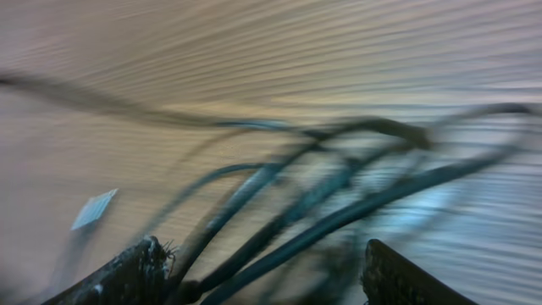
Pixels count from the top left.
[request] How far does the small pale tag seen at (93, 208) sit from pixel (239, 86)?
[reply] 0.145 m
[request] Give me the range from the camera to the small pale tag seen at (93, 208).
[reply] 0.207 m
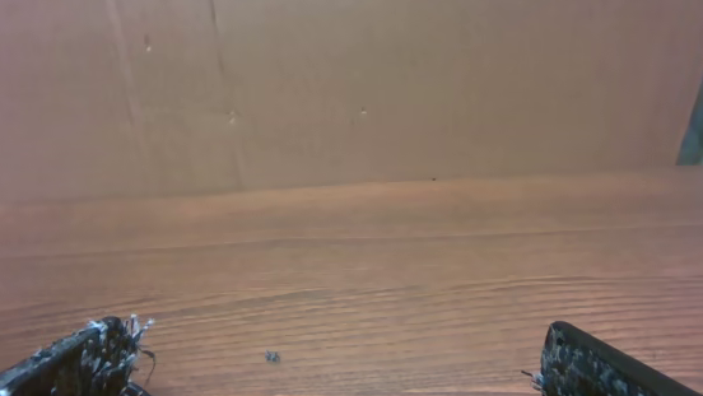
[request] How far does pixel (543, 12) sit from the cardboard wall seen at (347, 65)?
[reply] 0.269 m
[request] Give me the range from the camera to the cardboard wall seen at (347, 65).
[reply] 0.570 m
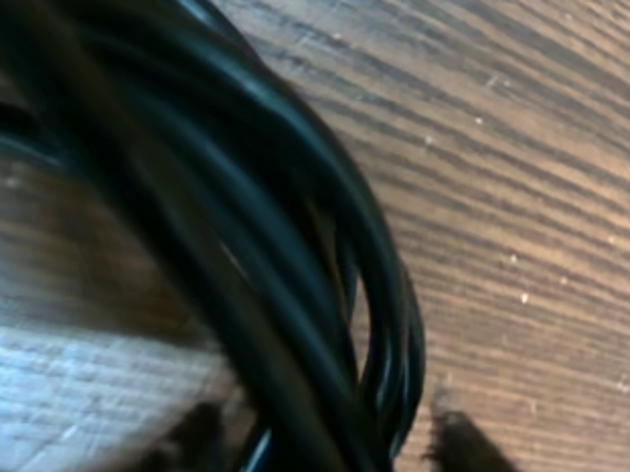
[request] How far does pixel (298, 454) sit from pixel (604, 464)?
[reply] 0.096 m
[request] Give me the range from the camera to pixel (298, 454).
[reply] 0.104 m
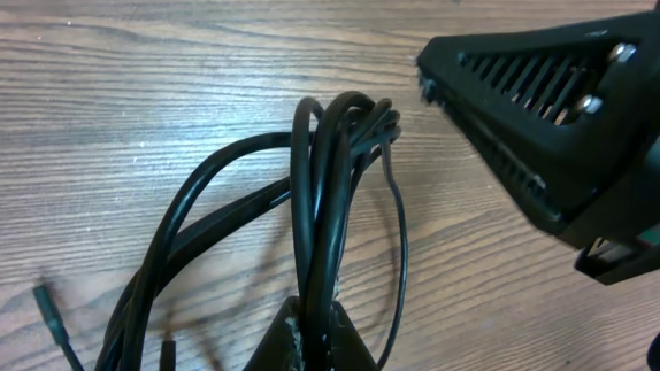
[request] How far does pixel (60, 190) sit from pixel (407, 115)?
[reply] 0.254 m
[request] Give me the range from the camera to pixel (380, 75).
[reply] 0.308 m
